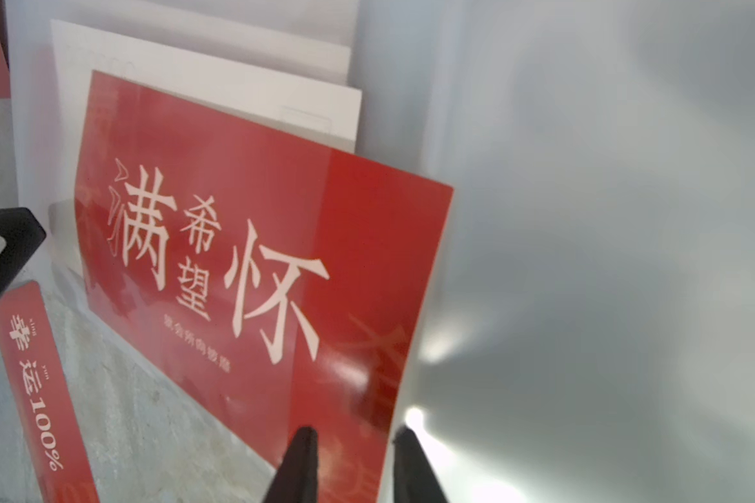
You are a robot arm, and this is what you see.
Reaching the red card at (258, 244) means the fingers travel 1.2 inches left, 0.9 inches up and 1.6 inches forward.
